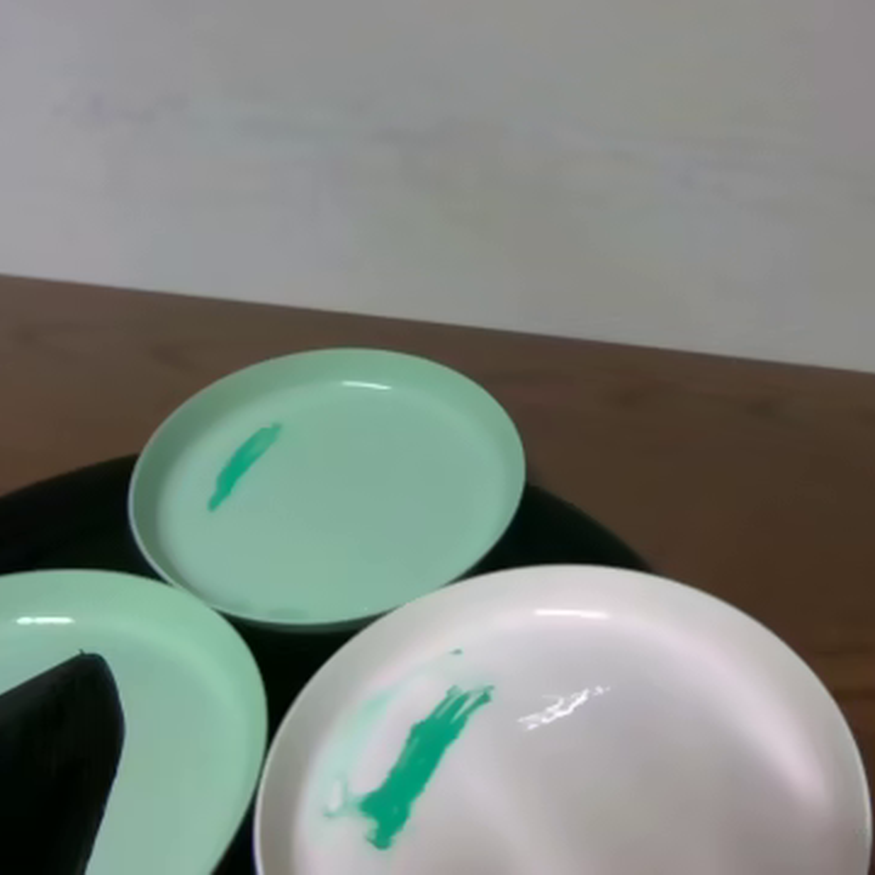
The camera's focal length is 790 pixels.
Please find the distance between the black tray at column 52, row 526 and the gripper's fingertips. Around 0.34 m to the black tray at column 52, row 526.
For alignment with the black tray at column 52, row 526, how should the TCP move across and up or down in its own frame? Move the gripper 0.21 m left and 0.12 m down.
